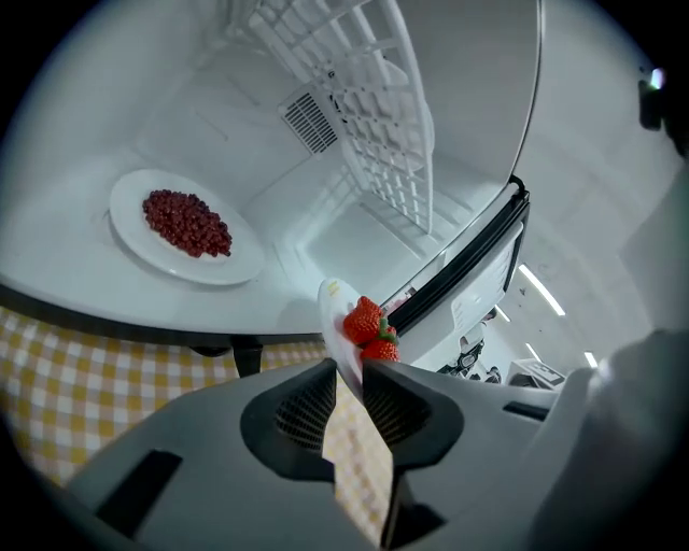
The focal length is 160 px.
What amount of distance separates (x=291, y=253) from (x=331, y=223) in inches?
4.32

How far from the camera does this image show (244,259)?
14.6 centimetres

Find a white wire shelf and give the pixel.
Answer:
[377,107]

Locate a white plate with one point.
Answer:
(186, 224)

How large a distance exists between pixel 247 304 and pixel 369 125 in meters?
0.23

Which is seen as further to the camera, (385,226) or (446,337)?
(385,226)

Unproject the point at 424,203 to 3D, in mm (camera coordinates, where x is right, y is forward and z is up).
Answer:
(102, 192, 94)

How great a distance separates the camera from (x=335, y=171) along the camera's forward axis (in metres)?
0.27

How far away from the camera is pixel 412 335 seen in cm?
26.7

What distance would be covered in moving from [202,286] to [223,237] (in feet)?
0.20

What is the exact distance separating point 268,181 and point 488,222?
1.226 ft

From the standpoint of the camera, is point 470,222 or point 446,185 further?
point 446,185

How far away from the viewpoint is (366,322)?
137 mm

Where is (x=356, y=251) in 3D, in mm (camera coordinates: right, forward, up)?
(19, 304, 46)

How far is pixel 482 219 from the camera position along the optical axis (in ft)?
0.75

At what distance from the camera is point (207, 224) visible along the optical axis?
0.395 feet

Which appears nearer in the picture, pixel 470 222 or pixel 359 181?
pixel 470 222

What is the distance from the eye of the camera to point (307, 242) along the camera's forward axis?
34.6 cm

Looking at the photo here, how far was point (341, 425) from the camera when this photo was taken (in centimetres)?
16.7
